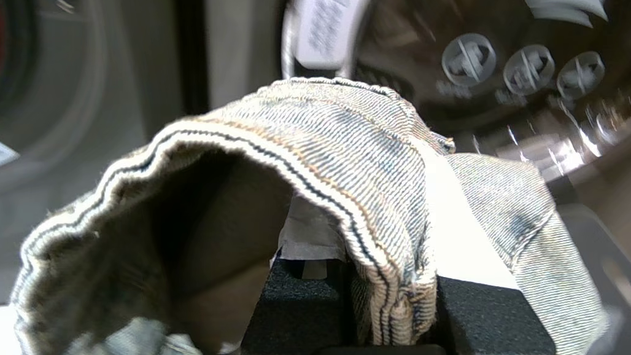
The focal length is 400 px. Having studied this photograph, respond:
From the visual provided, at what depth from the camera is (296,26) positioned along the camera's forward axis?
1.147 ft

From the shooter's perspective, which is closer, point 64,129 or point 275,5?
point 275,5

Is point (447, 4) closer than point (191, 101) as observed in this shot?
Yes

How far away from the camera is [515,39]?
0.380m

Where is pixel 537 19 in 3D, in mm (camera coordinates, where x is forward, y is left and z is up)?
(368, -217, 154)

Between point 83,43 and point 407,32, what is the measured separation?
1.054ft

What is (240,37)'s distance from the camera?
1.223ft

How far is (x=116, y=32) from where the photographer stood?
37.3 cm

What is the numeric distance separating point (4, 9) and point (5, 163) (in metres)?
0.209

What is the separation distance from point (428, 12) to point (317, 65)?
112 millimetres

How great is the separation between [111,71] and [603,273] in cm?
80.4

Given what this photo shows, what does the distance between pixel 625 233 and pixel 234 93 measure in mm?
779

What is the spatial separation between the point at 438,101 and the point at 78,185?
0.453 metres

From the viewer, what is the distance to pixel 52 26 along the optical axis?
394 millimetres

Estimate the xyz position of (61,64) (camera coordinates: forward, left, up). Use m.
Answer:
(0.421, 0.262, 0.117)

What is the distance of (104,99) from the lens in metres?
0.426

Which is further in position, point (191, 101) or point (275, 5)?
point (191, 101)

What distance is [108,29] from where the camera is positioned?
0.368m

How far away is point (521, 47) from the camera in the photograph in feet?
1.273

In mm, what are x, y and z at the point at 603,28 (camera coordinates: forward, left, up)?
(384, -298, 154)

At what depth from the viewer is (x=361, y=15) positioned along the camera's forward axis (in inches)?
13.29
